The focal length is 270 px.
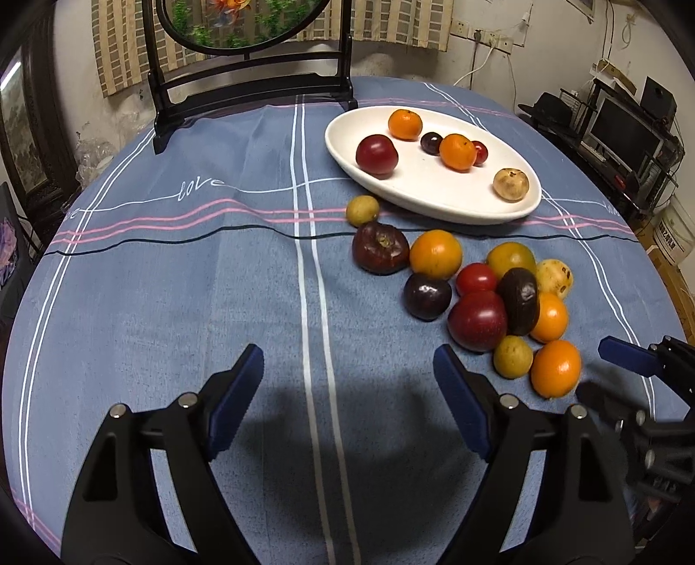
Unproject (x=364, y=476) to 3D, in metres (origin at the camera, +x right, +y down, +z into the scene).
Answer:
(0.009, 0.105, 0.111)

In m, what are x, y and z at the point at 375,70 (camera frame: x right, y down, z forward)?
(0.119, -0.848, 0.859)

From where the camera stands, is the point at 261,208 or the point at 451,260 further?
the point at 261,208

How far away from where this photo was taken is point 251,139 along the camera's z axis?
305mm

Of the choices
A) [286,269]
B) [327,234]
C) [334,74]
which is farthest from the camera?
[334,74]

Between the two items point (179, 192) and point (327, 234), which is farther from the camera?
point (179, 192)

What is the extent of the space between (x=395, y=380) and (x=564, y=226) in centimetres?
27.1

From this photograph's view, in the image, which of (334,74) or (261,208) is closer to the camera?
(261,208)

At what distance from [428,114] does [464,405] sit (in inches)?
15.35

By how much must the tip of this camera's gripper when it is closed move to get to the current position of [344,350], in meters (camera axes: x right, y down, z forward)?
(-0.001, 0.010, 0.026)

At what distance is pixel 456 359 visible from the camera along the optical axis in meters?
0.098

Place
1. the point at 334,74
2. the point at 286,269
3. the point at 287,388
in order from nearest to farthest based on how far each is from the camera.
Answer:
the point at 287,388
the point at 286,269
the point at 334,74

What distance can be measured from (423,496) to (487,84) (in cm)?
142.3

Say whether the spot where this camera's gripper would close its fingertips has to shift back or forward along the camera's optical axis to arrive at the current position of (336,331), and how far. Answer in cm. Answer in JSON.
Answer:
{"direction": "forward", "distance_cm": 3.3}

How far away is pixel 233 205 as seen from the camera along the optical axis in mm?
210

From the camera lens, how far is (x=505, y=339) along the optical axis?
143 mm

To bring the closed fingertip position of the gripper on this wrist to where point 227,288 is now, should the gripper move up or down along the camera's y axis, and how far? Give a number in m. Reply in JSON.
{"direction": "up", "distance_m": 0.026}

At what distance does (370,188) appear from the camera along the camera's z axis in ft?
0.709

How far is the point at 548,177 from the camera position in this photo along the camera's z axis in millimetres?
293

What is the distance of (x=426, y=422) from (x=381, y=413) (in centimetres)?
2.7

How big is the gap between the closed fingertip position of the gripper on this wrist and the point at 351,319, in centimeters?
4.0

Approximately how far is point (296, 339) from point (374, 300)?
5.8cm

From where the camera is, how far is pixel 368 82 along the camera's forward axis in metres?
0.486

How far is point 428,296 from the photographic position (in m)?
0.159

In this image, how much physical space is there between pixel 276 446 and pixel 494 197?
0.975ft

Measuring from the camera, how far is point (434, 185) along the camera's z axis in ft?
0.837

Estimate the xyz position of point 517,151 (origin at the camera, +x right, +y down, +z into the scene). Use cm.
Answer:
(27.2, -19.8, 32.9)
